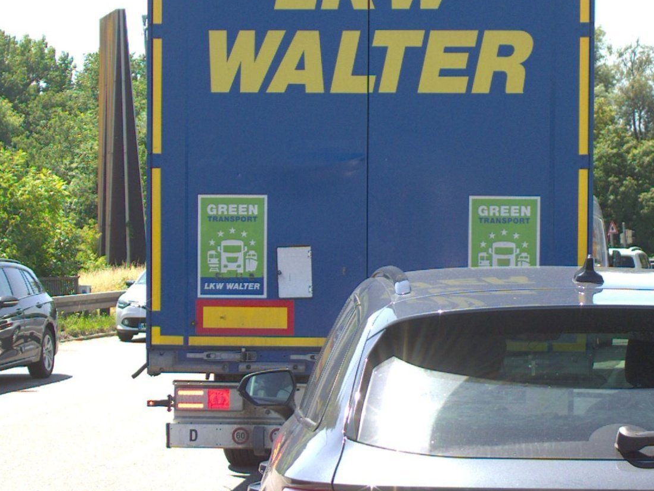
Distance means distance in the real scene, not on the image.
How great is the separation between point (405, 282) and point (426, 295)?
1.15 feet

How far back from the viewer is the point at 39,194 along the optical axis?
44.6m

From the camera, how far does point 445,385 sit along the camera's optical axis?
4.65 meters

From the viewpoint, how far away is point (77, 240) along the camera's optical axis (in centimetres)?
4576

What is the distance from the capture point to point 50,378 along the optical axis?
24.9 m

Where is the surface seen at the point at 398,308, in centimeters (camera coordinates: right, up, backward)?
(19, -16, -539)

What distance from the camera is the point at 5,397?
2178 cm

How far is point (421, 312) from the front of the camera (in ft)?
16.4

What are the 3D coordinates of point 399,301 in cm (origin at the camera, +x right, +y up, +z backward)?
(19, -15, -542)

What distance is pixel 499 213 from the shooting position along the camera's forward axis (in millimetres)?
11478

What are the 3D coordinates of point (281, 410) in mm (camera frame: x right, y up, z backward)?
(-160, -576, -7173)

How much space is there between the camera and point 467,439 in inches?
174

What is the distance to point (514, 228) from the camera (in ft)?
37.8
